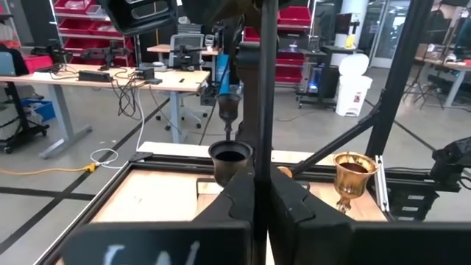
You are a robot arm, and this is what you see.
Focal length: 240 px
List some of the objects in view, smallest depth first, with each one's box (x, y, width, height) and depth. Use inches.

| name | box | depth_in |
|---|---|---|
| gold goblet | [333, 152, 45, 61] | 7.5 |
| red storage bin | [24, 56, 29, 18] | 85.1 |
| blue bin | [21, 99, 34, 23] | 116.9 |
| white trash bin | [336, 54, 36, 62] | 152.3 |
| red storage bin | [278, 7, 33, 19] | 179.7 |
| red storage bin | [276, 52, 29, 14] | 187.1 |
| red storage bin | [275, 66, 27, 17] | 191.5 |

